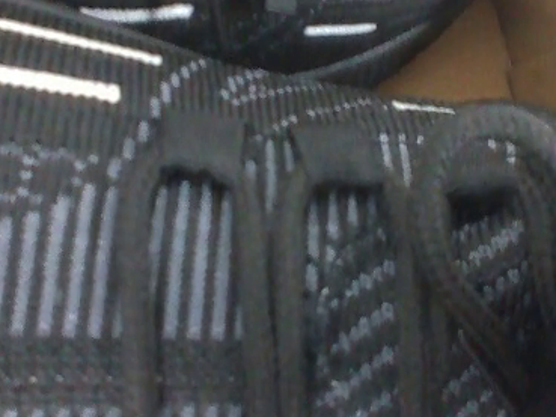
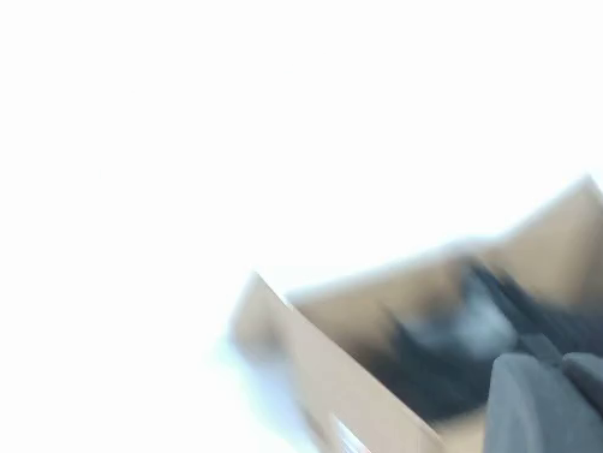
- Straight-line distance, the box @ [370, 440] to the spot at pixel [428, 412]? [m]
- 0.093 metres.
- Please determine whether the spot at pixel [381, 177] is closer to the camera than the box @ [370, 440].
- No.
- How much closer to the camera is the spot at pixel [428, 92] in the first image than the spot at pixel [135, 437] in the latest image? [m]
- 0.368 metres.
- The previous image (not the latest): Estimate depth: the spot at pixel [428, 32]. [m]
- 0.247 metres.
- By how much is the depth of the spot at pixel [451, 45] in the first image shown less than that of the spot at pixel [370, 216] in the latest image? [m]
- 0.451 metres.
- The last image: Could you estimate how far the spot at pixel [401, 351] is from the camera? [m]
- 0.614 metres.
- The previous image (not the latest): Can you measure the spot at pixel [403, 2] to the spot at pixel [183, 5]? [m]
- 0.071 metres.
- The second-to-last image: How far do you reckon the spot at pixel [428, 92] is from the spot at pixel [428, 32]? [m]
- 0.026 metres.
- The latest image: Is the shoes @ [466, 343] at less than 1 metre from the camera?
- Yes.
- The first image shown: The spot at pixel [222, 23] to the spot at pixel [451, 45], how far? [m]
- 0.112 metres.
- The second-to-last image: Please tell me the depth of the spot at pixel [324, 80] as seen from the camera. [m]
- 0.232 metres.
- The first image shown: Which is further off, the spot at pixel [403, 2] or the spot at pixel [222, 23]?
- The spot at pixel [403, 2].
